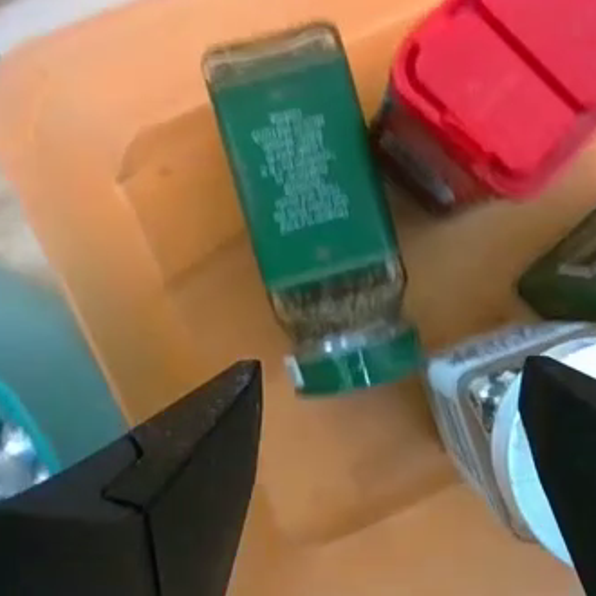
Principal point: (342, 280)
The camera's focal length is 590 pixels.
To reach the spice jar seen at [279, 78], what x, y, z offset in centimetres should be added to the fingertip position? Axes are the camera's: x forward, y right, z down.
(4.9, -2.7, -7.4)

